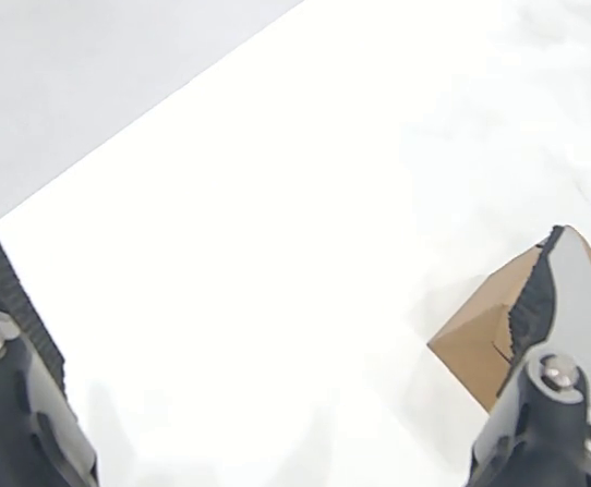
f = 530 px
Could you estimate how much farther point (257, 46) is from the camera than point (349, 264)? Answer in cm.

~6.4 cm

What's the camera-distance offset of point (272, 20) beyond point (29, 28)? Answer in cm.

~20.0 cm

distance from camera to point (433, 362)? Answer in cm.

~33.4 cm

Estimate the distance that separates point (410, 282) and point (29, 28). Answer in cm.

~113.3 cm

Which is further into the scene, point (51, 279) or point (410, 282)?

point (410, 282)

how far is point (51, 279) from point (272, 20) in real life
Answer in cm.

~119.2 cm

